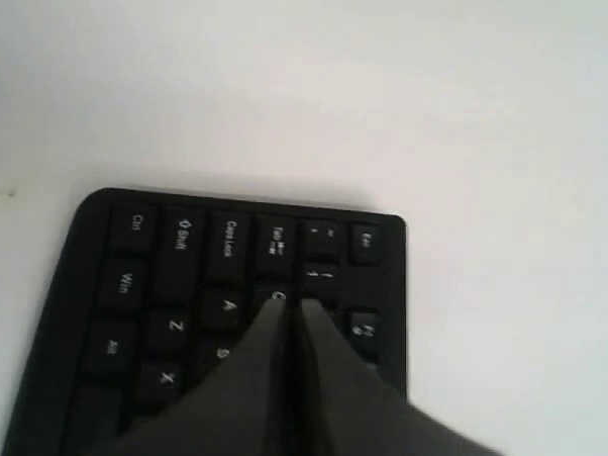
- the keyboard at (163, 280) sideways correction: 48 mm to the left
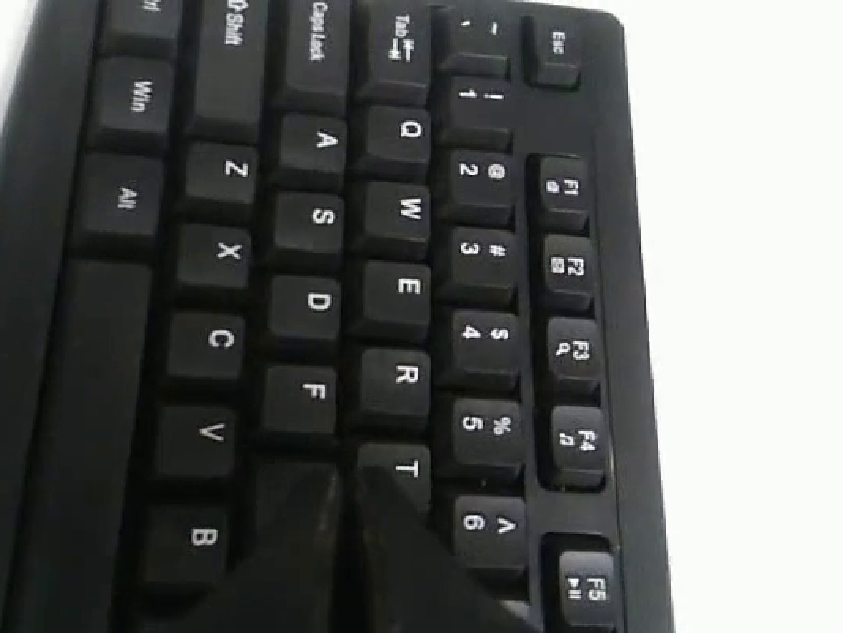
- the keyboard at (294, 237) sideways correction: 10 mm to the left
